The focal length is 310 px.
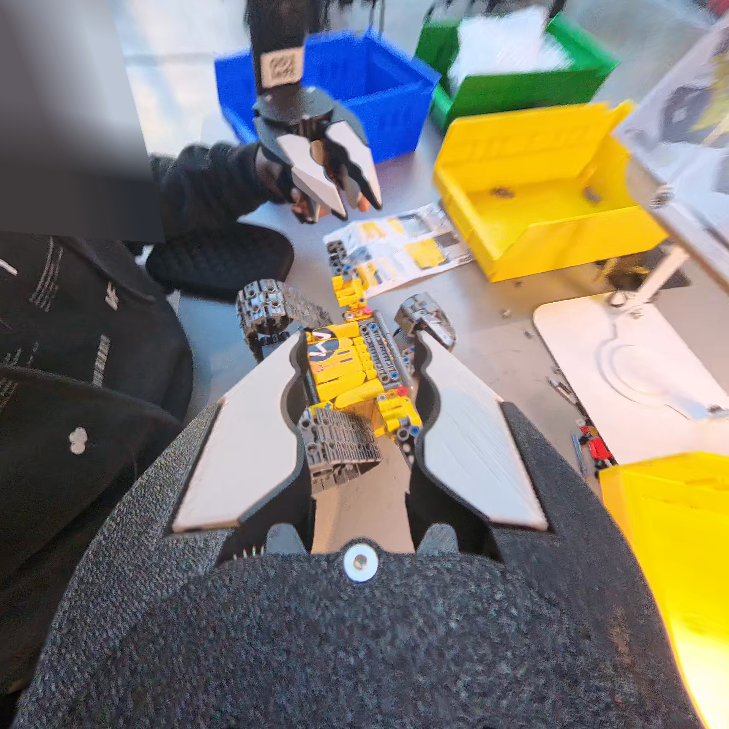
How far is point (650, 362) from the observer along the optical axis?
1.162 feet

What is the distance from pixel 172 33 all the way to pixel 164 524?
377.7cm

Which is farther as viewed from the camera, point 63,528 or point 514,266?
point 514,266

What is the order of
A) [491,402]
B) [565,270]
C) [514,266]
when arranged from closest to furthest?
[491,402]
[514,266]
[565,270]

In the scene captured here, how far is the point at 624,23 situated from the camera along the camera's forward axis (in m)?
2.871

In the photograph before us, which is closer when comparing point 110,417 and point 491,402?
point 491,402

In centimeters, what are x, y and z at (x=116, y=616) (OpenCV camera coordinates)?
(-3.9, 4.0, 4.9)

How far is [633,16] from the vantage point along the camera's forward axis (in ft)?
9.698

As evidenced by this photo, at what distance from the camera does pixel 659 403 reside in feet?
1.096

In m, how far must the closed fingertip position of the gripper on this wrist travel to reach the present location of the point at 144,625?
0.124

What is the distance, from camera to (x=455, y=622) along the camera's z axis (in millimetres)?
45

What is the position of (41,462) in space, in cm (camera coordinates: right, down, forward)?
(-19.3, 5.9, 18.2)

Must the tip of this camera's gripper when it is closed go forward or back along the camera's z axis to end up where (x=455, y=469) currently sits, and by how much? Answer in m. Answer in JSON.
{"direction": "back", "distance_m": 0.081}

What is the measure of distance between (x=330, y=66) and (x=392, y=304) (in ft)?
1.609

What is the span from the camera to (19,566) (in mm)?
183

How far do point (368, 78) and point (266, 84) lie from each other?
16.74 inches

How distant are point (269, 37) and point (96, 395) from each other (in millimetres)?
309

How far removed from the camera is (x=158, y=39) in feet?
7.634

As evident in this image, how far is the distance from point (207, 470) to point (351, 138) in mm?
314

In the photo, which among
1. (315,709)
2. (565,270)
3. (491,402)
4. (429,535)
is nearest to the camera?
(315,709)

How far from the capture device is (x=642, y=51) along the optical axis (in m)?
2.580

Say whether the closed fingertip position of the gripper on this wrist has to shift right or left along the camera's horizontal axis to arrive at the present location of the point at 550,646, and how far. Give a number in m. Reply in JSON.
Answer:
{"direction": "right", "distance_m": 0.026}

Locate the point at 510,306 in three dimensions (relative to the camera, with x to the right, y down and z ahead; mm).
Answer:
(192, -75, 401)

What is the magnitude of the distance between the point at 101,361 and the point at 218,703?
11.19 inches

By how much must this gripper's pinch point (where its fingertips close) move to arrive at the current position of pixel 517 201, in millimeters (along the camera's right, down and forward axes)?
(247, -249, 342)

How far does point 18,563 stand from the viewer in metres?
0.179
